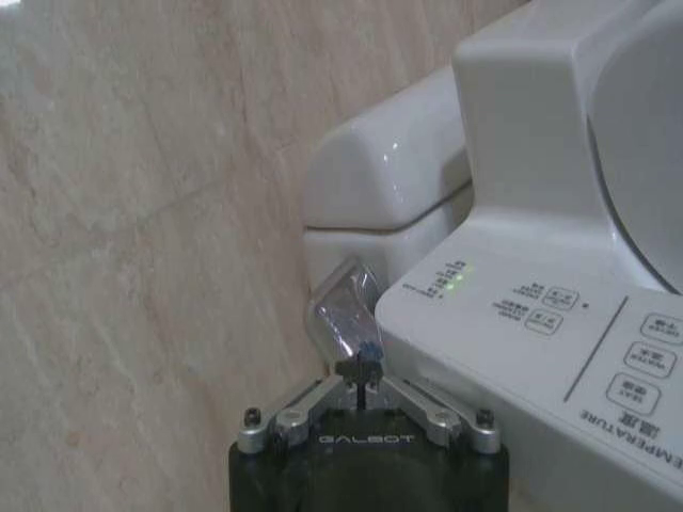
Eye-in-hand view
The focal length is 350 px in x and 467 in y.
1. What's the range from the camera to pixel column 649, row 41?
14.1 cm
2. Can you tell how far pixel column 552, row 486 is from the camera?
12.7 cm
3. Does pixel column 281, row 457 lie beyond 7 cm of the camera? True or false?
true
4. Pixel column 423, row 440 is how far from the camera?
12.6 cm
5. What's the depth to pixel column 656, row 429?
10.5 cm
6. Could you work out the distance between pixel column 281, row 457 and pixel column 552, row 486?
10.0 cm
